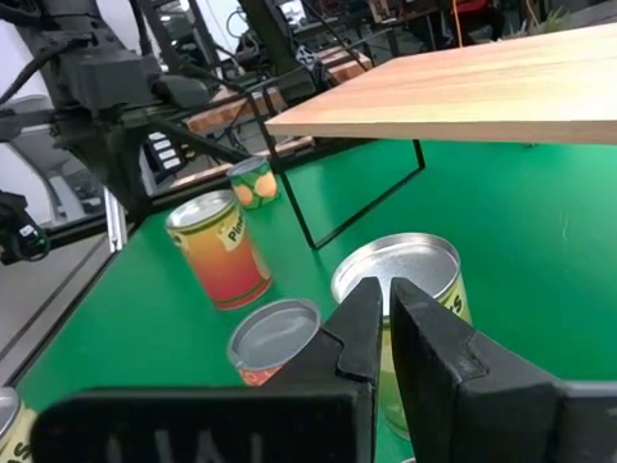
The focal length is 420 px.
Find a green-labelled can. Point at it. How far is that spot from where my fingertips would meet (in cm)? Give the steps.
Where the fingertips would meet: at (396, 305), depth ≈ 10.9 cm
Green-labelled can: at (250, 174), depth ≈ 60.4 cm
Forward = object depth − fingertip depth = 60.4 − 10.9 = 49.5 cm
Right of the fingertips ≈ -16.2 cm
Down from the fingertips ≈ -10.4 cm
Straight-line distance = √(forward² + right² + down²) = √(49.5² + (-16.2)² + (-10.4)²) = 53.1 cm
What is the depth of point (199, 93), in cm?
37.7
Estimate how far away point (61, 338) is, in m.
0.468
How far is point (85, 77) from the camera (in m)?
0.290
